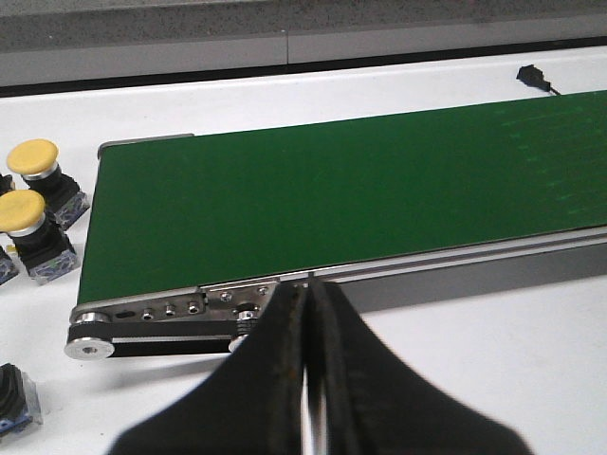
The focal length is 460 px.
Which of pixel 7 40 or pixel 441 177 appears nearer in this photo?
pixel 441 177

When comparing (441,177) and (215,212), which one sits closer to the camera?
(215,212)

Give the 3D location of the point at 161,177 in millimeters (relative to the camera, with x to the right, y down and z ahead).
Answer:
(-112, -23, 367)

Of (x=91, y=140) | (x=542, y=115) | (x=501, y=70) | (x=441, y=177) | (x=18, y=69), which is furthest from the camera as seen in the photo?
(x=501, y=70)

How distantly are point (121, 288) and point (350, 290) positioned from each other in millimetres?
161

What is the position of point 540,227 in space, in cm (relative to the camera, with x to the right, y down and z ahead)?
(16.8, 1.5, 33.5)

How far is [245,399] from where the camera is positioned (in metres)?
0.067

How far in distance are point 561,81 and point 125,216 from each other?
0.527 meters

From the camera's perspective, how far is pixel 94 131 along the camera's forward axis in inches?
20.08

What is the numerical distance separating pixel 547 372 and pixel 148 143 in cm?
35.6

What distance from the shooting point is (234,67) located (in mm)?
580

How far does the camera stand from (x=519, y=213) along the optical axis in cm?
34.3

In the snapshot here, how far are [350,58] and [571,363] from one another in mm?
416

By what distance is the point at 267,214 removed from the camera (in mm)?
343

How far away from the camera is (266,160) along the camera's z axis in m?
0.380

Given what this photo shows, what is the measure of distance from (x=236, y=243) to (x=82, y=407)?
15.3 cm

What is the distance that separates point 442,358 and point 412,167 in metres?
0.148

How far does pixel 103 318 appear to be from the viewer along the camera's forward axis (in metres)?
0.292

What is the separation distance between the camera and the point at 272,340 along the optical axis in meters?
0.087

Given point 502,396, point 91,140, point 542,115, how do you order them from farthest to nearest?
point 91,140 > point 542,115 > point 502,396

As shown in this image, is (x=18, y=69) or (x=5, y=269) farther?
(x=18, y=69)

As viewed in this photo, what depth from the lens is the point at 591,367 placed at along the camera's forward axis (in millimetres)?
340

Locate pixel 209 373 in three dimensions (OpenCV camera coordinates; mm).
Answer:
(-68, 119, 335)
